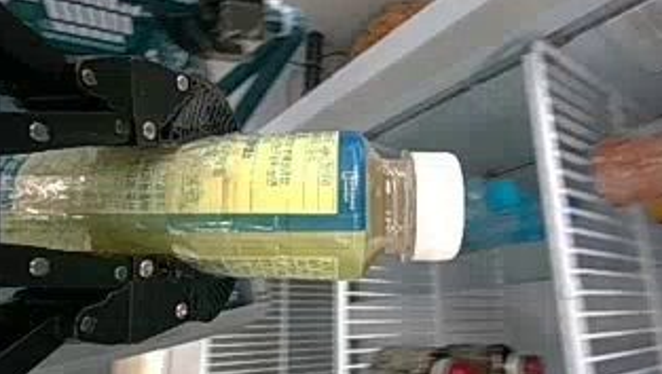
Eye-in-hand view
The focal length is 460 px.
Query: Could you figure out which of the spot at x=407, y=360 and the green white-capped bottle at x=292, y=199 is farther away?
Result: The spot at x=407, y=360
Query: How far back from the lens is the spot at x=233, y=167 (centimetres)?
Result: Approx. 14.8 cm
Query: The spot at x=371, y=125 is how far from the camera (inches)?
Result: Approx. 23.7 in
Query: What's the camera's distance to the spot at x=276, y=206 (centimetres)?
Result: Approx. 14.2 cm
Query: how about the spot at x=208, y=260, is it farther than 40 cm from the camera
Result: No
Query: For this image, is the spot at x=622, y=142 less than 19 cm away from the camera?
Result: No
